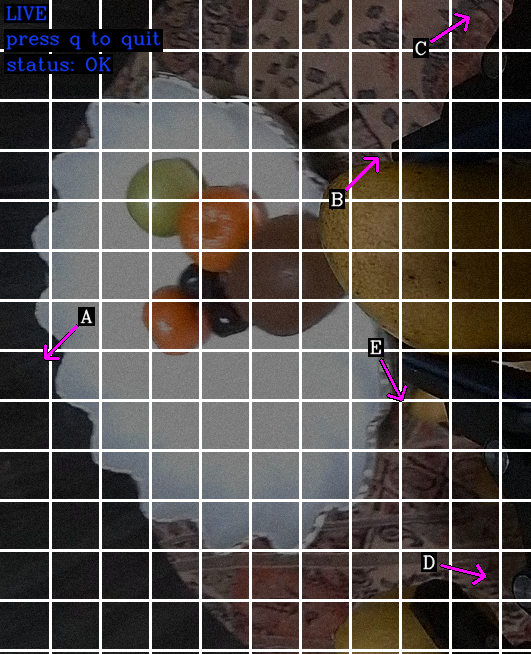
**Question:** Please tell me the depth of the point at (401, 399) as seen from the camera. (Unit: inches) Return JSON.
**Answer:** {"answer_in": 10.0}

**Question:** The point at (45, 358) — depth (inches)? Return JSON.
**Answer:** {"answer_in": 19.6}

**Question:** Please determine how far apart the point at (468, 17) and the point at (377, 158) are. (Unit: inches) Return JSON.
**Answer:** {"answer_in": 3.4}

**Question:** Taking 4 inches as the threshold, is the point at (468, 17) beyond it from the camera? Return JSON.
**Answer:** {"answer": true}

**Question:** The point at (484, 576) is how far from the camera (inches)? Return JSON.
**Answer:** {"answer_in": 9.6}

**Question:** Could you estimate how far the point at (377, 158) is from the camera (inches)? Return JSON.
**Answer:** {"answer_in": 8.9}

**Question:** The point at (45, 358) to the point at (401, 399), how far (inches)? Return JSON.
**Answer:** {"answer_in": 16.0}

